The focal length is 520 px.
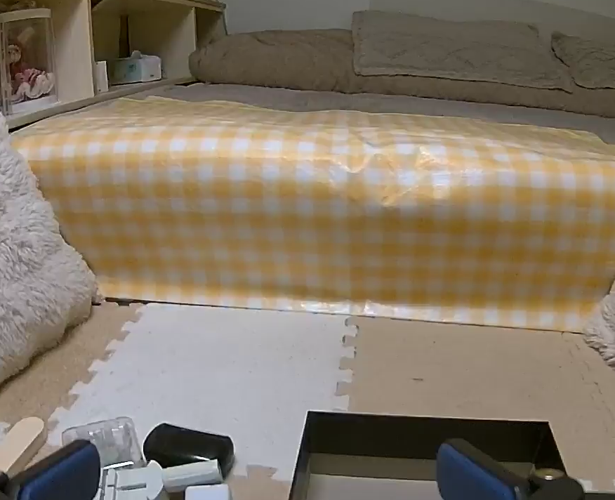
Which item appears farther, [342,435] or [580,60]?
[580,60]

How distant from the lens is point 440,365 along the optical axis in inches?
22.70

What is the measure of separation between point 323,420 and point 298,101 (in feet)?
3.98

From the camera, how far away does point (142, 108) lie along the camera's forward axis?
36.32 inches

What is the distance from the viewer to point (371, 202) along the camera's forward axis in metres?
0.60

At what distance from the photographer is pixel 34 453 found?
424 mm

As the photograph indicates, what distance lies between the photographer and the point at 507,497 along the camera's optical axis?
0.09 metres

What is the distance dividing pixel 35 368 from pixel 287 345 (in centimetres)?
31.4

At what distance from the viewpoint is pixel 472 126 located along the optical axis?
0.90 metres

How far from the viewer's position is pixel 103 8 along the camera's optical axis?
132.2 cm

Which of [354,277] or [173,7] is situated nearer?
[354,277]

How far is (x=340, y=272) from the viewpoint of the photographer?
0.67m

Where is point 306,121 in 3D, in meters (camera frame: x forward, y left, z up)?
(0.782, 0.000, 0.196)

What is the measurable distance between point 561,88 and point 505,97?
215 millimetres

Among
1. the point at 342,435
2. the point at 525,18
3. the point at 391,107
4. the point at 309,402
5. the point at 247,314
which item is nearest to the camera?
the point at 342,435

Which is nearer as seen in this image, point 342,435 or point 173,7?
point 342,435

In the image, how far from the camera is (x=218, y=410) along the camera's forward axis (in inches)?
19.81

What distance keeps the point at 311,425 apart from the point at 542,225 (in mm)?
380

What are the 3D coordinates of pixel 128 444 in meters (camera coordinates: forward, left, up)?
(0.433, 0.163, -0.175)

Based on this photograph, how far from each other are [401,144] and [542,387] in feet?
1.07

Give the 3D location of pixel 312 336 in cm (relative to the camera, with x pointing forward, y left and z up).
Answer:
(63.8, -0.7, -10.6)

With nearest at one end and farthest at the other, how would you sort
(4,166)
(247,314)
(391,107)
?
(4,166) → (247,314) → (391,107)

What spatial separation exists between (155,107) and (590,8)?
1.82 m
